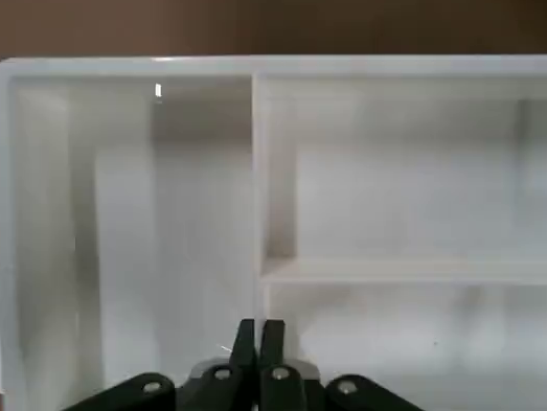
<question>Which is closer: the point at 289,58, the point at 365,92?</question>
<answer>The point at 289,58.</answer>
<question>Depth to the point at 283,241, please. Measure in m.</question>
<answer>Roughly 0.163 metres.</answer>
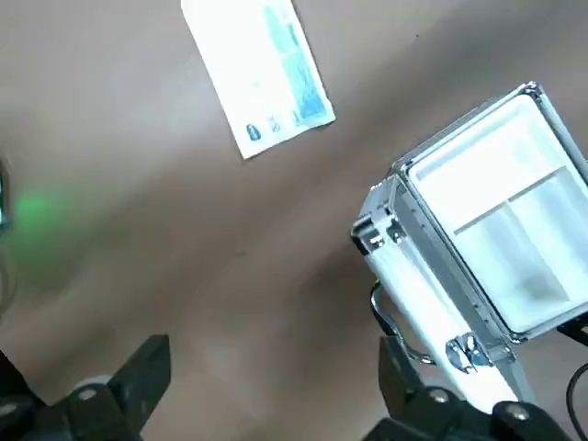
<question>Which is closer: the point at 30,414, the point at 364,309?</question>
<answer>The point at 30,414.</answer>
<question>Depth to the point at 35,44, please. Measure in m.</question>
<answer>Roughly 0.539 metres.</answer>
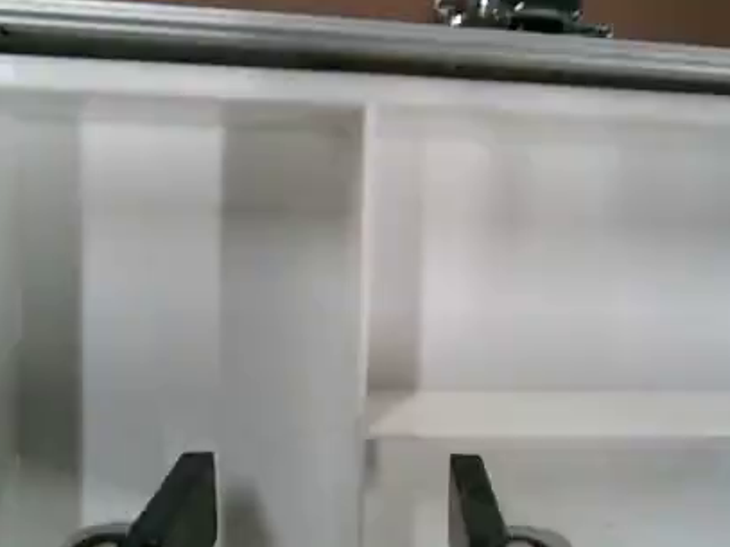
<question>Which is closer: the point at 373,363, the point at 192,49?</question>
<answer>The point at 192,49.</answer>
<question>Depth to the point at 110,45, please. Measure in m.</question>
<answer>Roughly 0.127 metres.</answer>
